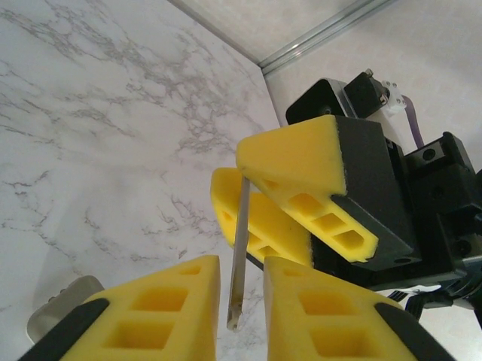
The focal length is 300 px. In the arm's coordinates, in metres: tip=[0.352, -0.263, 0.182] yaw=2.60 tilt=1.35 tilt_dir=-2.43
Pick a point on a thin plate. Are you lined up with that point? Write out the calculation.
Thin plate: at (239, 226)
Where the gripper would land if lowered vertically: (14, 331)
Offset right in the picture: about -0.005 m, after correcting for the viewing angle (in raw pixels, the point is right of the landing spot)
Offset up in the picture: about 0.014 m
Picture right, in the arm's axes = (cos(yaw), sin(yaw)) = (cos(2.60), sin(2.60)) = (-0.857, 0.516)
Picture up, in the arm's axes = (-sin(yaw), cos(yaw)) = (-0.516, -0.857)
Move = offset right * picture right + offset up * picture up = -0.005 * (-0.857, 0.516) + 0.014 * (-0.516, -0.857) = (-0.003, -0.015) m
Target = tip + move = (0.352, -0.263) + (-0.003, -0.015) = (0.349, -0.278) m
Length of the move = sqrt((-0.003)^2 + (-0.015)^2) = 0.015 m
Lined up (within 0.02 m)? 0.015 < 0.02, so yes
